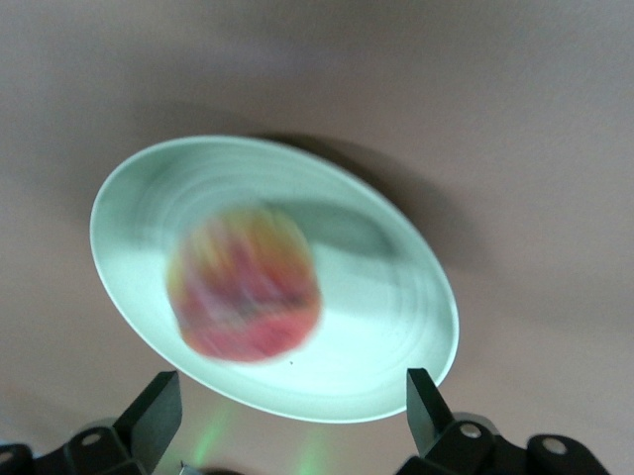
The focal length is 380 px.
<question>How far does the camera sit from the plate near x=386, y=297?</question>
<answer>8.8 inches</answer>
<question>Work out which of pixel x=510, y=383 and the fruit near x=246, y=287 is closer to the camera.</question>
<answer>The fruit near x=246, y=287</answer>
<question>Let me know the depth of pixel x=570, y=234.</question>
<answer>7.0 inches</answer>
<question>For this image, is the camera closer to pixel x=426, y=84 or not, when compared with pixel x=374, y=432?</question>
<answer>Yes</answer>
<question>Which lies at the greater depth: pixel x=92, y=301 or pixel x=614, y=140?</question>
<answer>Pixel x=92, y=301</answer>
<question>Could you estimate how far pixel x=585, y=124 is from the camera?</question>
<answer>5.9 inches</answer>
